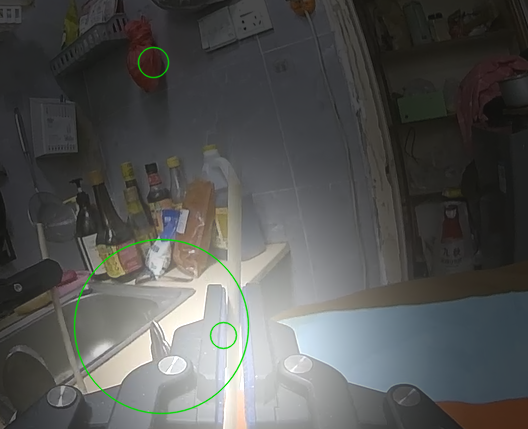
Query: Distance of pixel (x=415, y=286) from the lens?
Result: 17.2 inches
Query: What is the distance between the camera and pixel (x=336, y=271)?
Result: 30.6 inches
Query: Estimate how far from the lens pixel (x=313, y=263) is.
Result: 31.3 inches
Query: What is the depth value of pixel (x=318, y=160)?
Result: 28.4 inches
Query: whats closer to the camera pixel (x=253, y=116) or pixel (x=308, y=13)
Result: Pixel (x=308, y=13)
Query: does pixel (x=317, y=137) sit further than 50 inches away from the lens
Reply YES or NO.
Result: NO
